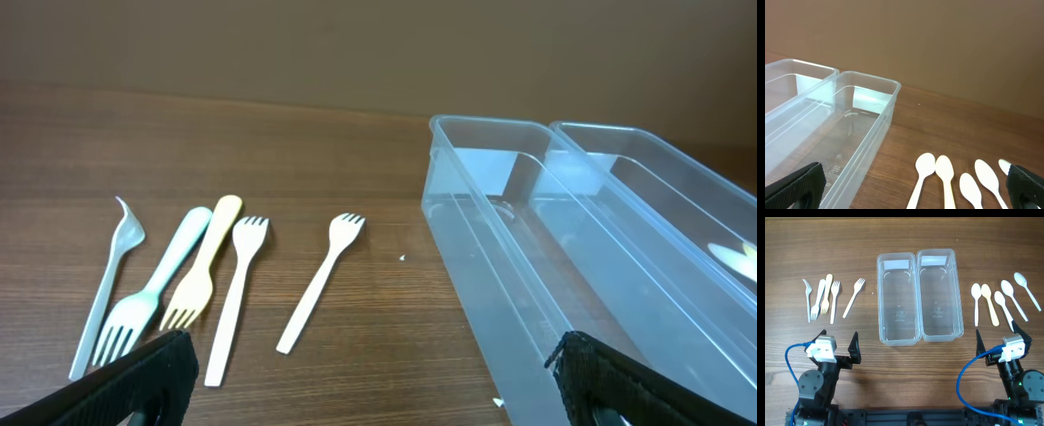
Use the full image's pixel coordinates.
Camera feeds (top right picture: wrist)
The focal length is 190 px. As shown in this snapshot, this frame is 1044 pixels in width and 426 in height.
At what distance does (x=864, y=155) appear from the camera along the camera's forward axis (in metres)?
0.280

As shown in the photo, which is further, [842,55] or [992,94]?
[842,55]

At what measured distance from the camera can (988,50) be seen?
523 mm

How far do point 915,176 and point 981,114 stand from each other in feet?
1.045

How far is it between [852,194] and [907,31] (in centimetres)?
46.1

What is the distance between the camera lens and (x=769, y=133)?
0.287m

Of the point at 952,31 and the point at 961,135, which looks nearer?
the point at 961,135

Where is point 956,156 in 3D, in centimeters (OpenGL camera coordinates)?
(10.7, -10.6, -37.7)

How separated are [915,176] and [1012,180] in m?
0.251

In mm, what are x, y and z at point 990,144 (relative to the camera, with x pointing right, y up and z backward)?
(200, -93, -426)

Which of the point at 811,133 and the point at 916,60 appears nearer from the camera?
the point at 811,133

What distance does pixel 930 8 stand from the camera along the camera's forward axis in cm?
51.3

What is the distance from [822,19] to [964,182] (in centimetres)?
62.4

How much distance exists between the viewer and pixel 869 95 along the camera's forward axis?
17.04 inches

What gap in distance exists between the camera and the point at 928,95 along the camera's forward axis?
0.601 meters

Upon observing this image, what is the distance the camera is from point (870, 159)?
31.8 centimetres

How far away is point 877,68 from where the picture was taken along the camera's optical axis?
2.124ft

